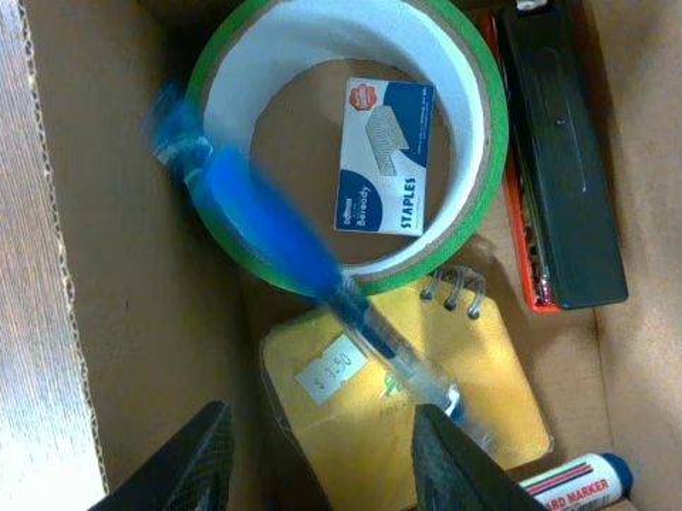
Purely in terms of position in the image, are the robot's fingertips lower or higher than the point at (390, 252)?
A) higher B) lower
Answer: B
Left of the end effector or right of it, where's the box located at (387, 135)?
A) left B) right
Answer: B
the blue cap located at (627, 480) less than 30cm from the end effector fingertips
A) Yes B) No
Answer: A
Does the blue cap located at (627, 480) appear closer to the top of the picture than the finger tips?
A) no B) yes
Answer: A
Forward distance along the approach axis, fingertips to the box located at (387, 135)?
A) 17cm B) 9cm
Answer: B
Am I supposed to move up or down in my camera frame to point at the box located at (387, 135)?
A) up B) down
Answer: A
